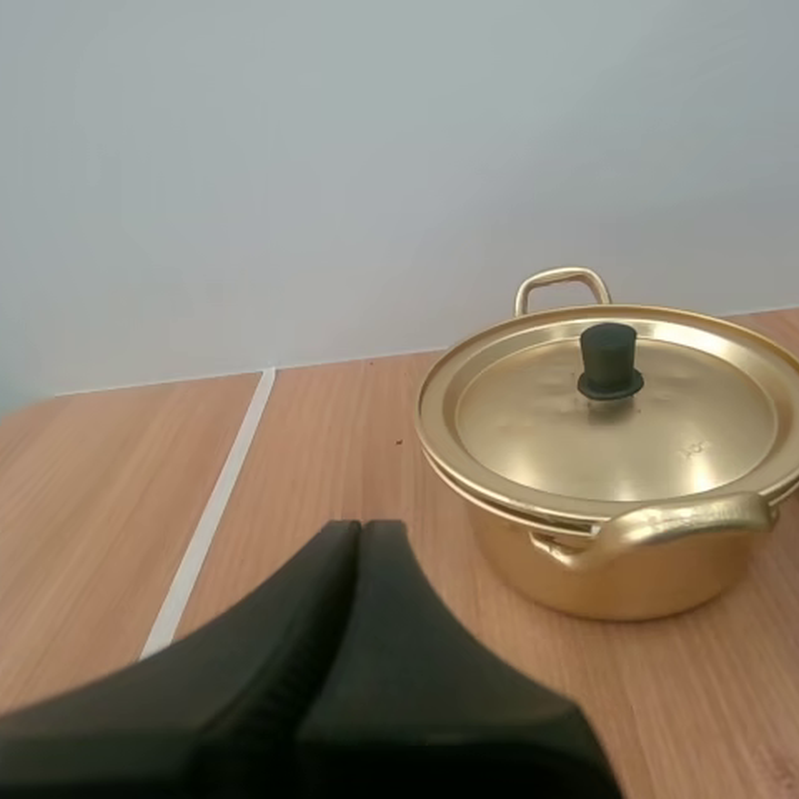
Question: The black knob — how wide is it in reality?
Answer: 2.1 centimetres.

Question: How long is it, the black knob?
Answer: 3.2 centimetres.

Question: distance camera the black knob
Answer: 26.5 centimetres.

